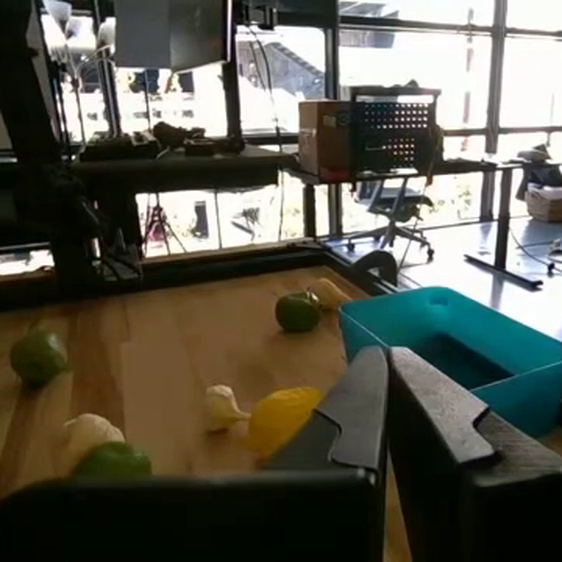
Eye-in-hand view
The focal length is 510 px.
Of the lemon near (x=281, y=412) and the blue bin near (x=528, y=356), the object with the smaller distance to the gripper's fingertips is the lemon.
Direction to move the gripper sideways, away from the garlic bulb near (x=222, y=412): right.
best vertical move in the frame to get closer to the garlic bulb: down
